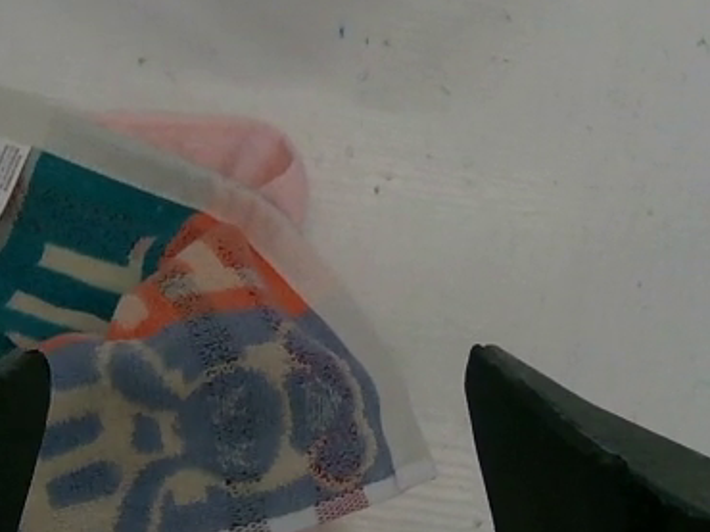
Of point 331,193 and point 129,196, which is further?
point 331,193

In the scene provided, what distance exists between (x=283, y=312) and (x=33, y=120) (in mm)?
115

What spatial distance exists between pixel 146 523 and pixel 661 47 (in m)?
0.274

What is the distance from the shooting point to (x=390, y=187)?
293mm

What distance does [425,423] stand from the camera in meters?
0.299

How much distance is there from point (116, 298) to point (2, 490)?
0.132 metres

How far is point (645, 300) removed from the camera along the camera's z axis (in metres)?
0.321

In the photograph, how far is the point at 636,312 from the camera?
0.320 meters

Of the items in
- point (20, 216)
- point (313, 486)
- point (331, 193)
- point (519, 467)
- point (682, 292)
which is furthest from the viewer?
point (682, 292)

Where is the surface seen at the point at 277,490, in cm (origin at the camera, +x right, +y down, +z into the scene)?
(-2.2, 6.1, 20.6)

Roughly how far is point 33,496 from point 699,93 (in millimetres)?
298

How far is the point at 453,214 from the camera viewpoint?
299mm

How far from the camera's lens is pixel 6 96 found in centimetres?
25.4

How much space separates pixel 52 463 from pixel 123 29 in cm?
16.0

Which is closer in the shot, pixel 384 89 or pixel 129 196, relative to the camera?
pixel 129 196

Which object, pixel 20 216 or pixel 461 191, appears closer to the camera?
pixel 20 216

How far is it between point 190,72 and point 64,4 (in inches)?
2.04

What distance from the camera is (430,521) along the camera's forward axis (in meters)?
0.301

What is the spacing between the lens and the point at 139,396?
192 millimetres

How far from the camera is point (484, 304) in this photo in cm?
30.4

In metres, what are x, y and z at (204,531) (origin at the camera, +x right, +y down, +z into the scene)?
(-0.040, 0.071, 0.200)

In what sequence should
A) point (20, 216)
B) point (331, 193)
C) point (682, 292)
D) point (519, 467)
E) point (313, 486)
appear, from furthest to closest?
point (682, 292) > point (331, 193) > point (20, 216) > point (313, 486) > point (519, 467)

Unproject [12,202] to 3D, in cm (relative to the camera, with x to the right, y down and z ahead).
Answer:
(-11.6, -2.1, 24.5)
